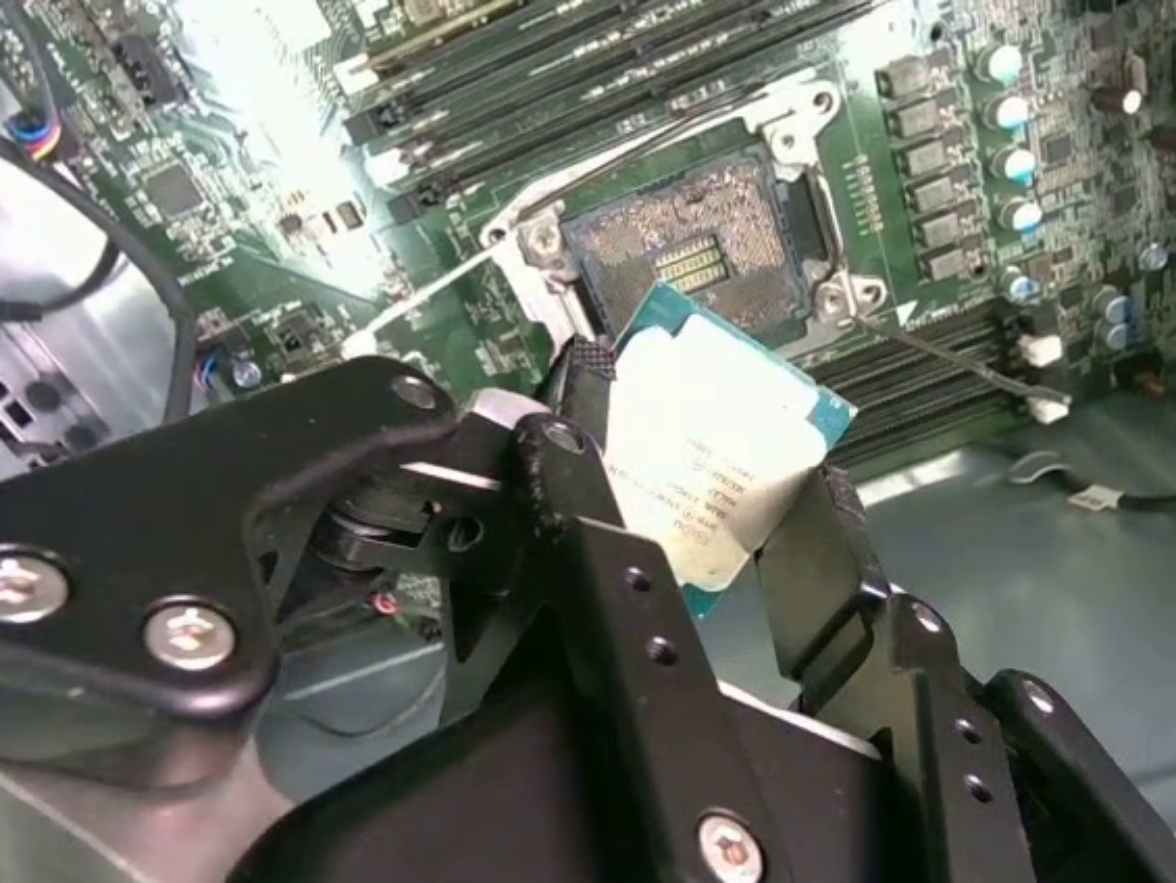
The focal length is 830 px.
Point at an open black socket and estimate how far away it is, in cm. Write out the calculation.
Location: (689, 259)
Edge pixels: (592, 302), (824, 227)
Span in pixels = √((824 − 592)² + (302 − 227)²) = 244 px
Physical span ≈ 6.9 cm
Distance from the camera = focal length × physical span ÷ span in pixels = 830 × 6.9 ÷ 244 = 23.5 cm
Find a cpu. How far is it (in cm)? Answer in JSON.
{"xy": [704, 446], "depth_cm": 15.3}
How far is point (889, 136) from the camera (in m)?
0.22
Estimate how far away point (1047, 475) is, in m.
0.26
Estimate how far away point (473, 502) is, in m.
0.11
